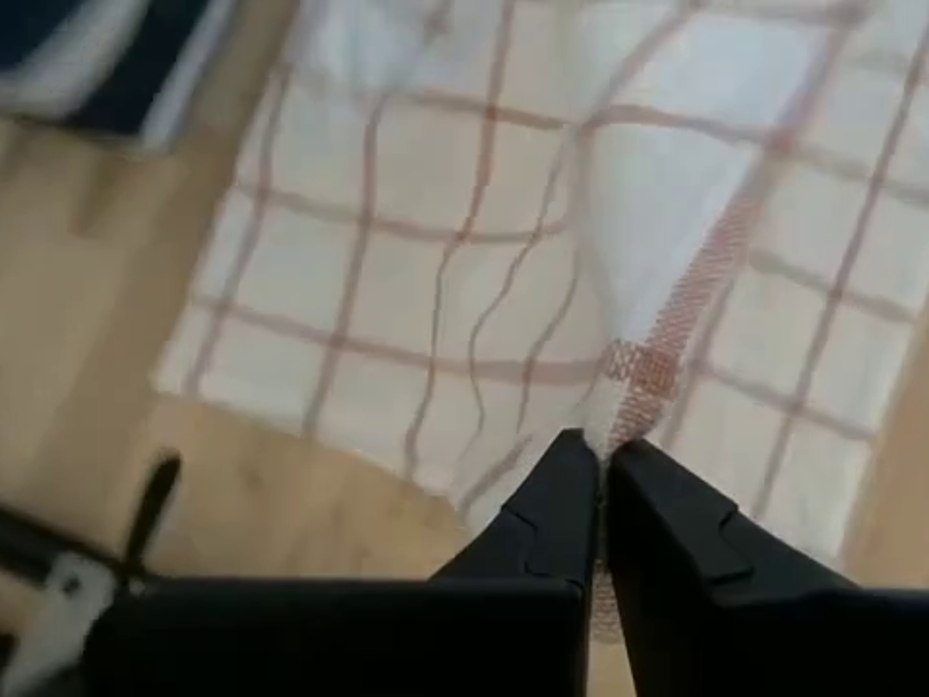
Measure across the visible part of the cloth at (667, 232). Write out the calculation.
Physical size ≈ 36.7 cm
Opposite edges: (267, 86), (916, 323)
Apparent size = √((916 - 267)² + (323 - 86)²) = 691 px
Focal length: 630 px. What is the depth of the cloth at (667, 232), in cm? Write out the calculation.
Depth = focal length × physical size / apparent size = 630 × 36.7 / 691 = 33.5 cm
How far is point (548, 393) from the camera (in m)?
0.319
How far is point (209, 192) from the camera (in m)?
0.326
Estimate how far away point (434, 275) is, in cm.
32.5
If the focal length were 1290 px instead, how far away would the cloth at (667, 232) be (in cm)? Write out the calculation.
Depth = focal length × physical size / apparent size = 1290 × 36.7 / 691 = 68.5 cm
